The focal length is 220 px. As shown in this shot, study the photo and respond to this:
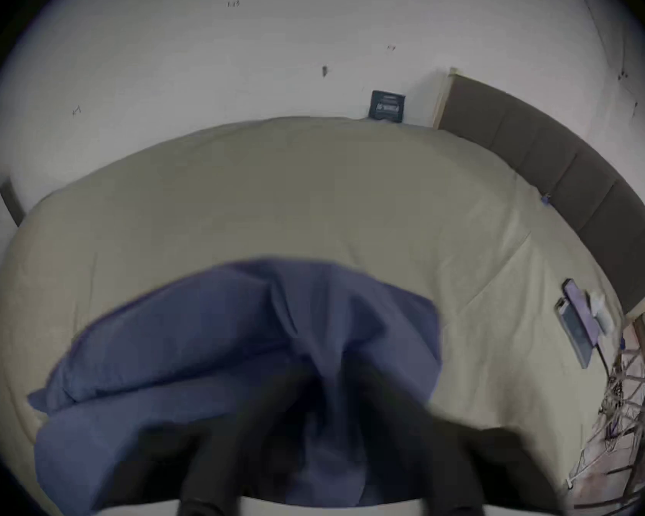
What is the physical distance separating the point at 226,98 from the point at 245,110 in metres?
0.085

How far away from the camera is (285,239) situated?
258mm

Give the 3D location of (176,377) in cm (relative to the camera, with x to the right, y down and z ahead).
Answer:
(-12.6, 9.9, 14.0)

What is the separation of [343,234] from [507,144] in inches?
31.08

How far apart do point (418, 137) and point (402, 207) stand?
0.484 metres

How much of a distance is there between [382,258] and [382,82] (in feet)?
2.880

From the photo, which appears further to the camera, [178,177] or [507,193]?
[507,193]

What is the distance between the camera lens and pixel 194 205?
0.956ft

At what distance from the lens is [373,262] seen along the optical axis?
24.8 centimetres

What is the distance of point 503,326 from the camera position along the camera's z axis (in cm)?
20.3

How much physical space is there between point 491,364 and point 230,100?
3.097 feet

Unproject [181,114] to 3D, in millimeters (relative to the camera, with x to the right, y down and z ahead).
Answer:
(-502, -506, 551)

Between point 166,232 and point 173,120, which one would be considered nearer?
point 166,232

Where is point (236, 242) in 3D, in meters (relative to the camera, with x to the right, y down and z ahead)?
(-0.104, -0.019, 0.249)

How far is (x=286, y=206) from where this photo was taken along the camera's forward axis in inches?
11.83

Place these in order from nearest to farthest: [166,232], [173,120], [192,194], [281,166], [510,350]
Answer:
[510,350] → [166,232] → [192,194] → [281,166] → [173,120]

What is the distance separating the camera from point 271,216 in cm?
28.3

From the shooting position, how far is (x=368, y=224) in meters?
0.291

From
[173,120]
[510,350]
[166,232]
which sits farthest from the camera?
[173,120]

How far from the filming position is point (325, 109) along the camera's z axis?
2.404 ft

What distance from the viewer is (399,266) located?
0.809 feet

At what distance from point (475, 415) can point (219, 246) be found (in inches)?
13.19

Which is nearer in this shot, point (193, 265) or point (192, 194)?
point (193, 265)
